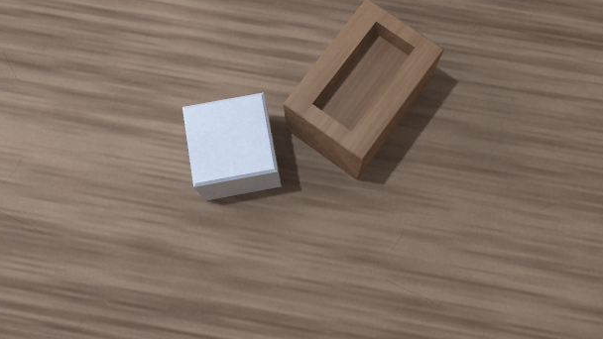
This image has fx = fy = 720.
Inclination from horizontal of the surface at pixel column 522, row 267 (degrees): 0
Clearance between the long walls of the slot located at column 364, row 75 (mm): 20
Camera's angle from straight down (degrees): 12
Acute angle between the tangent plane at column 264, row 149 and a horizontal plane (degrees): 0
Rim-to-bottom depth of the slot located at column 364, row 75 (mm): 12
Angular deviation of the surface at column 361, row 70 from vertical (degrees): 90
